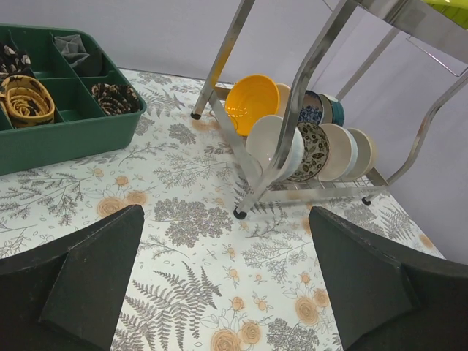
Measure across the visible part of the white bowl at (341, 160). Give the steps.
Real span ~ 10.1 cm
Edge pixels: (337, 178), (340, 127)
Span in the image = sqrt((340 - 337)**2 + (178 - 127)**2) = 51 px
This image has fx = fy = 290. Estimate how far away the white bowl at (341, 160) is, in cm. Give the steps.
Distance from the camera = focal length * real span / span in the image = 290 * 10.1 / 51 = 57.4 cm
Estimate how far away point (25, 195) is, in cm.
36.7
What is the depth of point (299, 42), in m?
0.857
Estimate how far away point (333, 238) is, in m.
0.117
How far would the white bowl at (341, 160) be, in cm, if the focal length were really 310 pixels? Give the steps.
Distance from the camera = focal length * real span / span in the image = 310 * 10.1 / 51 = 61.4 cm
